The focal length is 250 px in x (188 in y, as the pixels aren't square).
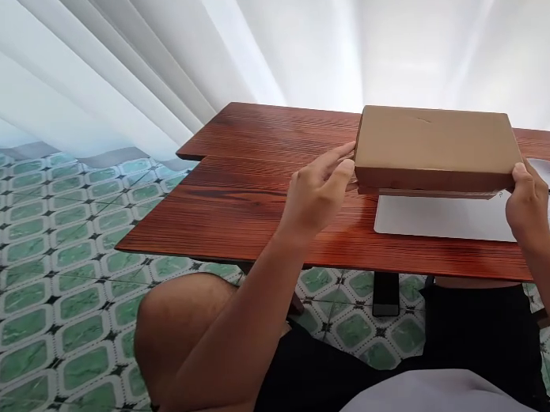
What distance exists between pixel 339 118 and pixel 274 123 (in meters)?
0.150

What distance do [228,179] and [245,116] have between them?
0.794ft

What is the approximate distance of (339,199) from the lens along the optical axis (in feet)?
0.799

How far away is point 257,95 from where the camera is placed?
29.53 inches

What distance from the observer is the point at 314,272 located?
0.899 meters

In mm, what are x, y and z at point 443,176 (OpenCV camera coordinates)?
(188, -41, 255)

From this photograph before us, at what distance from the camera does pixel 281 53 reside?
1.853ft

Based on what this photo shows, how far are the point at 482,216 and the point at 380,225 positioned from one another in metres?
0.178

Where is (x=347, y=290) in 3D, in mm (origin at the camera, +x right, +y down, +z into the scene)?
(213, 354, 830)

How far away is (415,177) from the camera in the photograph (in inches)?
10.77

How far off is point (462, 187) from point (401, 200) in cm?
11.7

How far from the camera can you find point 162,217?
0.536 metres

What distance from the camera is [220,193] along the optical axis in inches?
20.69

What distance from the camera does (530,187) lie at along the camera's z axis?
18.8cm

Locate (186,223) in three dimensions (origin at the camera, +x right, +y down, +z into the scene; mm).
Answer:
(-124, 32, 510)

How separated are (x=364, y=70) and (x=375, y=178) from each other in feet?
1.322

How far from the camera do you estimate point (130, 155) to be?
1.443 metres
